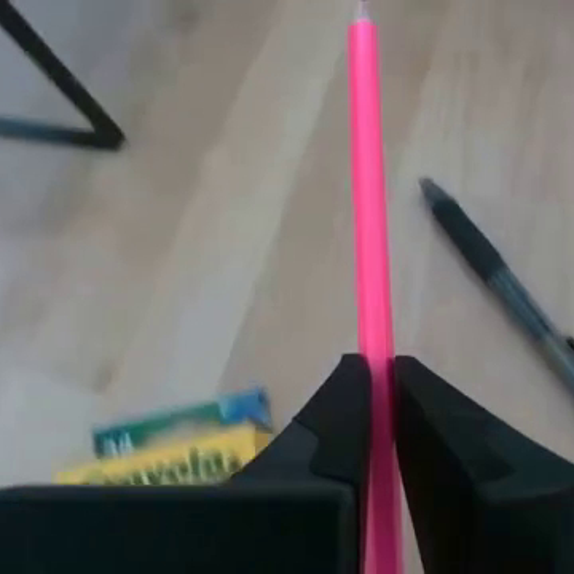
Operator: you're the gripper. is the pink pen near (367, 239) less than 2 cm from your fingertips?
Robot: No.
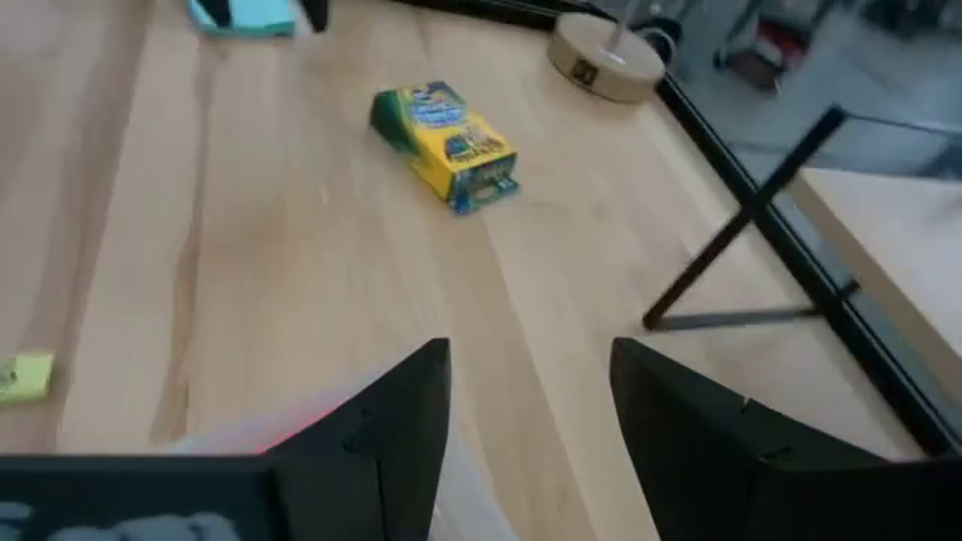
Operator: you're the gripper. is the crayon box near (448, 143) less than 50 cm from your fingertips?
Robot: Yes.
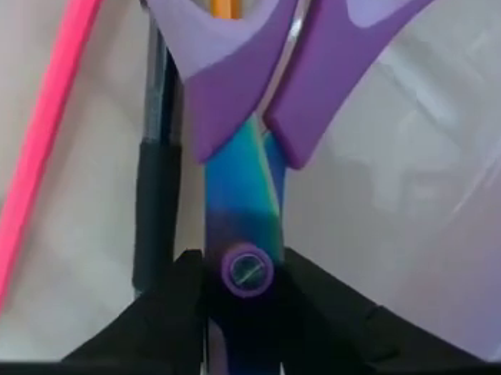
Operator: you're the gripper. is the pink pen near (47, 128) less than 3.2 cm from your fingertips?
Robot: No.
